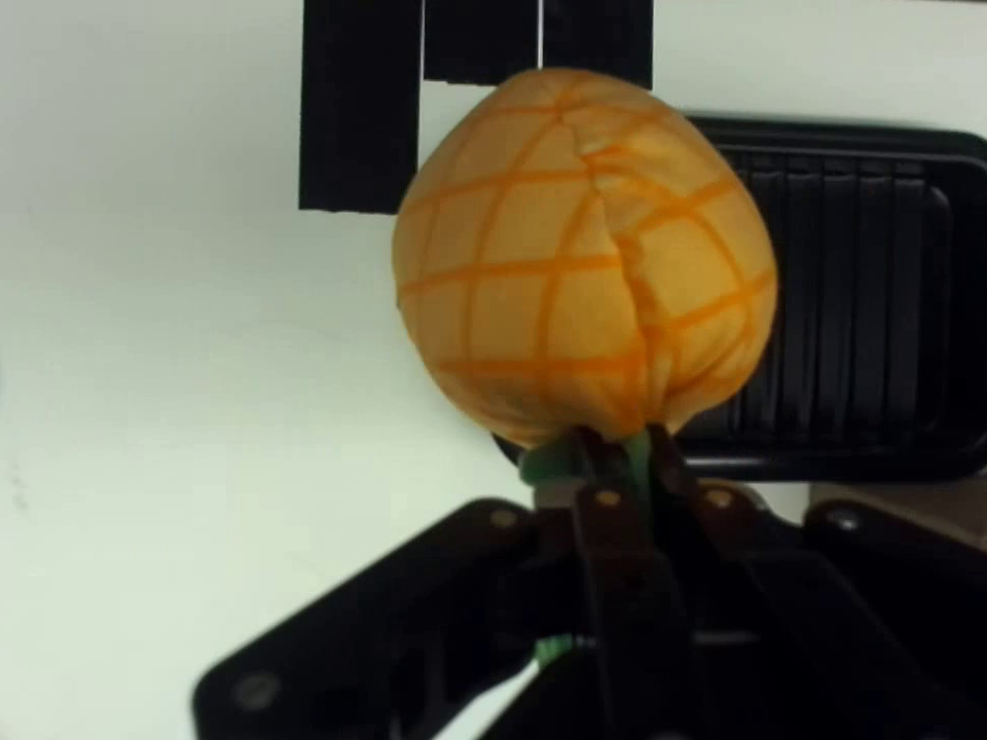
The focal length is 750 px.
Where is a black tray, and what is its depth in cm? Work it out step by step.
Position in the image: (881, 399)
Opposite edges: (853, 479), (872, 128)
Size in pixels = √((872 − 853)² + (479 − 128)²) = 352 px
Real size ≈ 14.8 cm
Distance = focal length × real size / size in pixels = 750 × 14.8 / 352 = 31.5 cm
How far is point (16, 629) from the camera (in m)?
0.32
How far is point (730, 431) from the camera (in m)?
0.34
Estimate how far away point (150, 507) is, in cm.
32.0
